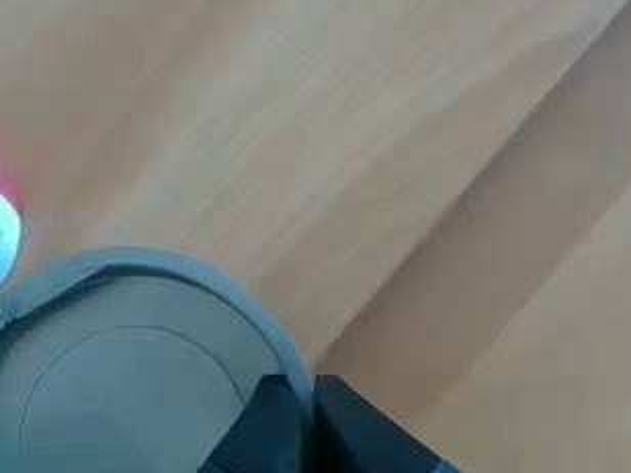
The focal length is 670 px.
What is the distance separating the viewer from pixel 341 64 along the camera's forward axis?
0.228 metres

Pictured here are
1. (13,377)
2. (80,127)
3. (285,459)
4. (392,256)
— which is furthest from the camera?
(80,127)

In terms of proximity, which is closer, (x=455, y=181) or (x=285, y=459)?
(x=285, y=459)

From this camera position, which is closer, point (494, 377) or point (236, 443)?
point (236, 443)

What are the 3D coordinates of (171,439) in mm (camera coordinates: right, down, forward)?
(-24, 34, 107)

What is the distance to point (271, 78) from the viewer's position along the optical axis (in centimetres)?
23.0

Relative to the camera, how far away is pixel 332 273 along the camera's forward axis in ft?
0.708

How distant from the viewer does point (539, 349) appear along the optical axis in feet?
0.802

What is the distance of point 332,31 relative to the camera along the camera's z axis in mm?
230

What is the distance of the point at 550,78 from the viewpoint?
0.218 metres

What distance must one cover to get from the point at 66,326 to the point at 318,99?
138mm

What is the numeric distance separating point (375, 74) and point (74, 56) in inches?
4.36

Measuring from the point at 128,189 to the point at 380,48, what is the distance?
9.7 centimetres

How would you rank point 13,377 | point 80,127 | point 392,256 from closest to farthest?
point 13,377, point 392,256, point 80,127

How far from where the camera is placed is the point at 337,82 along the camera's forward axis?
0.227 m

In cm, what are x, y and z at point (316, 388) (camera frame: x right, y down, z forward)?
(0.0, 2.3, 10.0)

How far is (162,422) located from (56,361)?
0.022m

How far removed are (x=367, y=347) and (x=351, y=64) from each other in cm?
10.2

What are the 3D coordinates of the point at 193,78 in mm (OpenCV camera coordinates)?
(-43, -55, 234)

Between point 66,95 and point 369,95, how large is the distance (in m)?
0.110

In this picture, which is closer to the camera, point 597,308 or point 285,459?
point 285,459

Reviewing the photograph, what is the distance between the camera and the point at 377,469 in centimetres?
7.1

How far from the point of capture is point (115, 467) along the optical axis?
10.7 centimetres
